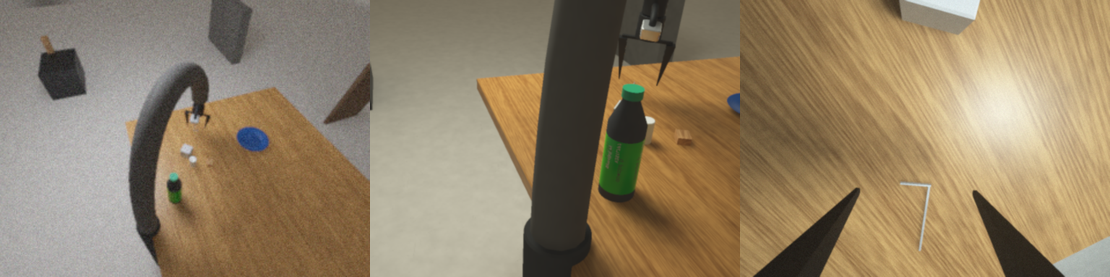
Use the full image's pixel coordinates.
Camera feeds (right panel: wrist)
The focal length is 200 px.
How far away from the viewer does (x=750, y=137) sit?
0.167 meters

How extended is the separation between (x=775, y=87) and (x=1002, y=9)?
189 mm

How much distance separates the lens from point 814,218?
0.638 feet

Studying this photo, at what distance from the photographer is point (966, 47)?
15.8cm

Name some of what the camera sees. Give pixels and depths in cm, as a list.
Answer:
- hex key (925, 208): 19.7 cm

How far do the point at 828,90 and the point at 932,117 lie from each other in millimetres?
89

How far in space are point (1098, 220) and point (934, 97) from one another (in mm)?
231

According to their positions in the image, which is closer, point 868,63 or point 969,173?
point 868,63

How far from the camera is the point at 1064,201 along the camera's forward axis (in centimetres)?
20.9

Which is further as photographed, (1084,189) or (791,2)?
(1084,189)

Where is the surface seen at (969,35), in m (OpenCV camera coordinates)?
(0.035, -0.082, 0.155)

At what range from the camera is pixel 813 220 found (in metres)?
0.195

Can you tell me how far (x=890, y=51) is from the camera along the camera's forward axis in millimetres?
155

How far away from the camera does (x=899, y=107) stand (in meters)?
0.168

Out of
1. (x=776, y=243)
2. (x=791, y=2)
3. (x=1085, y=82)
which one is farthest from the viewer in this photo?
(x=776, y=243)

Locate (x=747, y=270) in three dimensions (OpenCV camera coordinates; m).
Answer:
(-0.188, 0.140, 0.208)

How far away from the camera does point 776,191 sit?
18.4 cm

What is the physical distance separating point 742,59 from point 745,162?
0.287 feet
